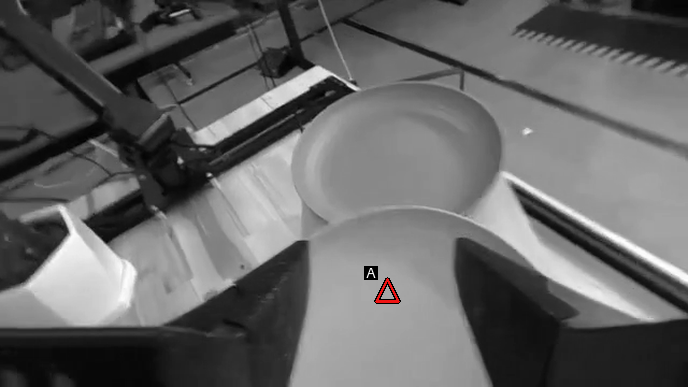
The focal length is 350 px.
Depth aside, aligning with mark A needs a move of 2 cm right and 9 cm down.
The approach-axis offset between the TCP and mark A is 11 cm.
